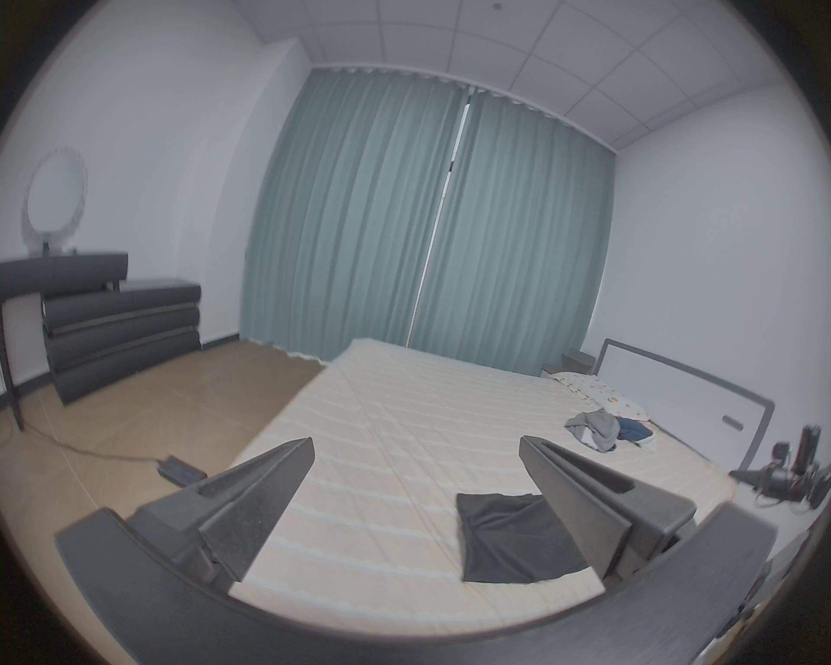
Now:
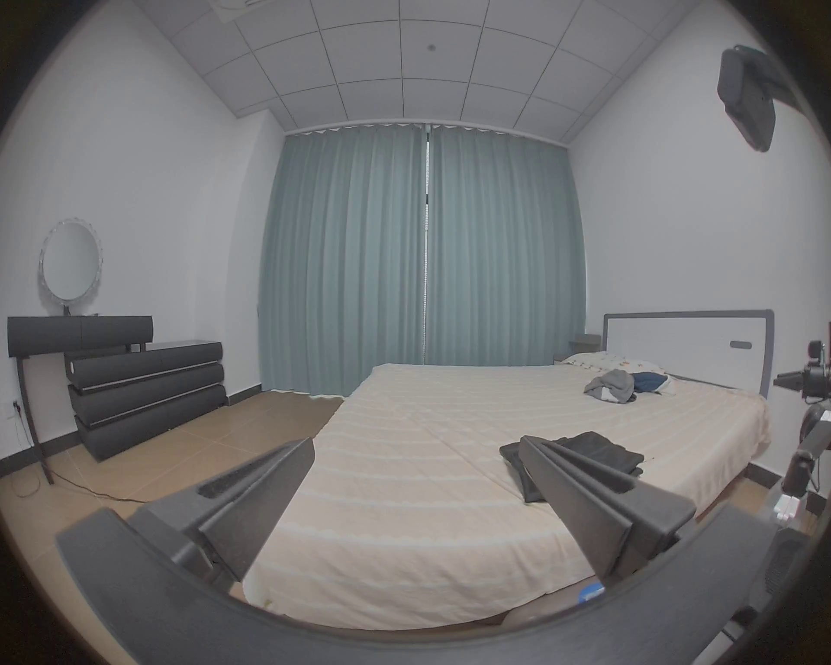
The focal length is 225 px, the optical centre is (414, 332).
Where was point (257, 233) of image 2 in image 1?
[258, 171]
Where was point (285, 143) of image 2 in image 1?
[309, 76]
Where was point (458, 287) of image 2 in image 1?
[463, 271]
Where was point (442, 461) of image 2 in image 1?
[387, 502]
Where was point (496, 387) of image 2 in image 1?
[475, 396]
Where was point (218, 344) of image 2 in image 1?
[197, 287]
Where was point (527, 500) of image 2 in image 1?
[465, 577]
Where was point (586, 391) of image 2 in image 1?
[567, 426]
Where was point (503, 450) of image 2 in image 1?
[459, 499]
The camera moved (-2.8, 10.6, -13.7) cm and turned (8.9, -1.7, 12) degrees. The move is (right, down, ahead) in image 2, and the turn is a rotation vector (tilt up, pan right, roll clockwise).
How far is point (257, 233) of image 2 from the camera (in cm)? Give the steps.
In image 1: (258, 171)
Lens distortion: too large to triangulate
Depth ≈ 179.2 cm
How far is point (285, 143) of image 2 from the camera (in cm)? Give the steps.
In image 1: (309, 76)
Lens distortion: too large to triangulate
Depth ≈ 186.4 cm
